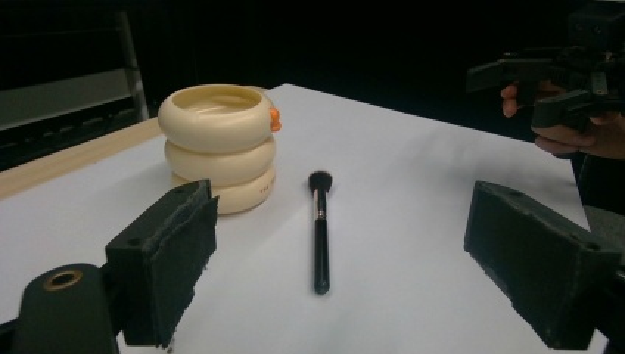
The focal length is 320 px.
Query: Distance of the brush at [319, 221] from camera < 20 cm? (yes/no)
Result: no
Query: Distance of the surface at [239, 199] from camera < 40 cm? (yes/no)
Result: yes
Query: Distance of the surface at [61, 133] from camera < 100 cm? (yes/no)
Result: no
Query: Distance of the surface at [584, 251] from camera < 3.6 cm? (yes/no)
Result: no
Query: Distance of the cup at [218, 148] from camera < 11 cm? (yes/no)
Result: no
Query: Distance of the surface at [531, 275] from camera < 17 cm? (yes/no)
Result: yes
